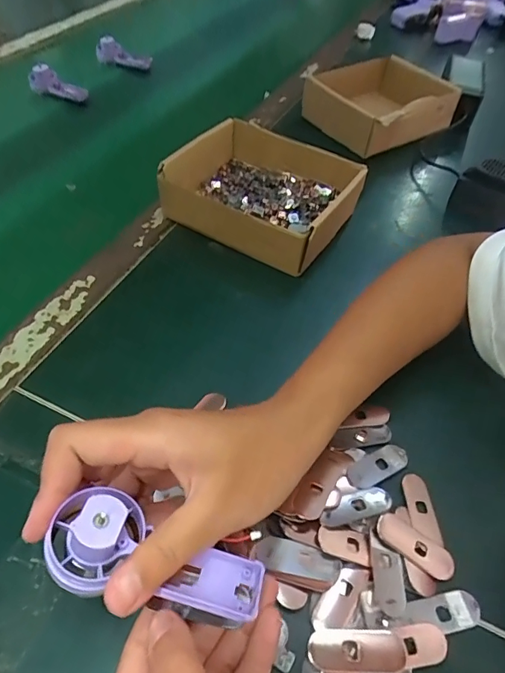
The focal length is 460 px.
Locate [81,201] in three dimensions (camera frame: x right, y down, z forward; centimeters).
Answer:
(-26.3, -20.8, 70.2)

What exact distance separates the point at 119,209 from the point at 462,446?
60.2 cm

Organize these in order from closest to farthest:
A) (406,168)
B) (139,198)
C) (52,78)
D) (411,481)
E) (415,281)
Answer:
(411,481), (415,281), (406,168), (52,78), (139,198)

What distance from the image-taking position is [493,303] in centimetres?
31.0

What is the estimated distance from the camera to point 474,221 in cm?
51.3

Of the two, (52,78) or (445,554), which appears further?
(52,78)

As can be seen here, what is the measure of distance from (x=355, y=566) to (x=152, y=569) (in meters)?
0.142

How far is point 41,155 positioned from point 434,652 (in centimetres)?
72.1

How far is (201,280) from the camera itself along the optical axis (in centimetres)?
42.7

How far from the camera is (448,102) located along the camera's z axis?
0.610 m

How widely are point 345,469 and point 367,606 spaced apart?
8.2 cm

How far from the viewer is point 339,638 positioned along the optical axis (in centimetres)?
24.4

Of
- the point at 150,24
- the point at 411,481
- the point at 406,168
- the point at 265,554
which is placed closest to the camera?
the point at 265,554

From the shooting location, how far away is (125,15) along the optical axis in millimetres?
993

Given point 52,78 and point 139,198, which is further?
point 139,198

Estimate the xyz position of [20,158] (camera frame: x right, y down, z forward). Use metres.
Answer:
(-0.332, -0.255, 0.654)

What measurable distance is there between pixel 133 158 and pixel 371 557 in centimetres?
66.3

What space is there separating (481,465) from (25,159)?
2.247 feet

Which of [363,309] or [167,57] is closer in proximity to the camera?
[363,309]

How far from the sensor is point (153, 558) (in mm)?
180

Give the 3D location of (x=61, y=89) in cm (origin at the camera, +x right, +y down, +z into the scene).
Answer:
(-26.9, -34.9, 64.5)

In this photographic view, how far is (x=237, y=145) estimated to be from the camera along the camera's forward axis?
20.49 inches

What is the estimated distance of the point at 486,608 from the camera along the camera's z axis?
0.296 meters
